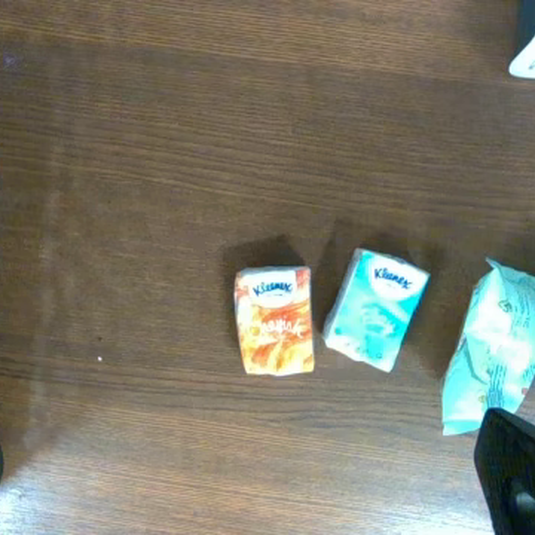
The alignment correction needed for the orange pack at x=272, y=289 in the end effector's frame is 21 millimeters right and 93 millimeters down.
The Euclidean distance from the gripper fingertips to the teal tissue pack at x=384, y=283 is 264 millimeters.
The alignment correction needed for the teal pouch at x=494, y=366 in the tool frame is 170 millimeters right and 130 millimeters down.
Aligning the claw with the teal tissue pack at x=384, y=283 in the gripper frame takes 99 millimeters right and 86 millimeters down.
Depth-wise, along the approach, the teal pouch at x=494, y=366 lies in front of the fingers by 192 millimeters.
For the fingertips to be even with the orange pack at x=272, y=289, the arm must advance 232 millimeters.
